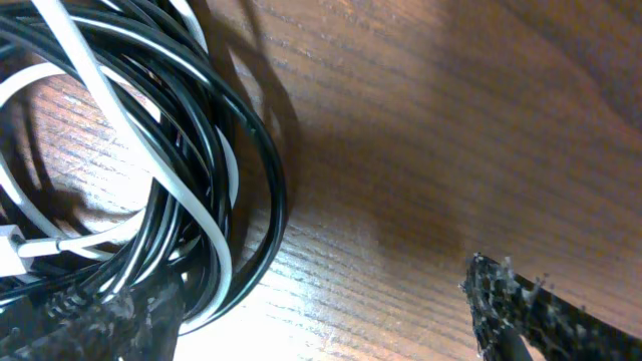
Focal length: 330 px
**how far the white plug from gripper fingers
Answer in inches. Reply in plain English.**
The gap between the jaw tips and the white plug is about 3.4 inches.

